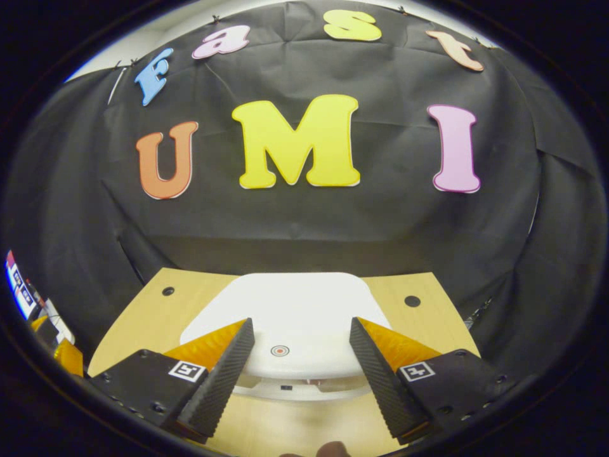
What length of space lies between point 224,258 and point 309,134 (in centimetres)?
53.6

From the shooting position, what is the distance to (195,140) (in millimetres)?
520

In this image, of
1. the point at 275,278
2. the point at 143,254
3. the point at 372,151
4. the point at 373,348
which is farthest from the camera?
the point at 143,254

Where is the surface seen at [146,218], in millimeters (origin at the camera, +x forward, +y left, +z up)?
(638, 645, 57)

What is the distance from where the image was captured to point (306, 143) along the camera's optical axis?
498mm

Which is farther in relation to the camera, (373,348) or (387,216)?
(387,216)

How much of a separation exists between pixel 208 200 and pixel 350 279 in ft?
1.716

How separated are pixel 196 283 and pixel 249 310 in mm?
588

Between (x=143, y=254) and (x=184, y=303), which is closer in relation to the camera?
(x=184, y=303)

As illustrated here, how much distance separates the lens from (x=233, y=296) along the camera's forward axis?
0.748 feet

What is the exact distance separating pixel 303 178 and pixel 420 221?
0.374m

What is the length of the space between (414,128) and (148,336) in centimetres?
103.0

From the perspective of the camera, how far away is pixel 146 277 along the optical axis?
0.798 meters

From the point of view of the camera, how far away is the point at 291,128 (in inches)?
19.14

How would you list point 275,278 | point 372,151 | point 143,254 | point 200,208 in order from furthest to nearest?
point 143,254
point 200,208
point 372,151
point 275,278

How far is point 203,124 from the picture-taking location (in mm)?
499

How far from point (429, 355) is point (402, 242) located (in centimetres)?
56.6

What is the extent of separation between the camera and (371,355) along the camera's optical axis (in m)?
0.091

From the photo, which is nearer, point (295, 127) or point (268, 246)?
point (295, 127)

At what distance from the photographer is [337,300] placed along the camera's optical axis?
0.220 m

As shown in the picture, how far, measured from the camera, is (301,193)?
55.7 cm

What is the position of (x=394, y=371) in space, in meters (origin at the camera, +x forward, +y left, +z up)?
(0.067, -0.045, -0.079)

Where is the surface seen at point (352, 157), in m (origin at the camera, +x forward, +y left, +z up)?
(0.498, -0.126, 0.215)
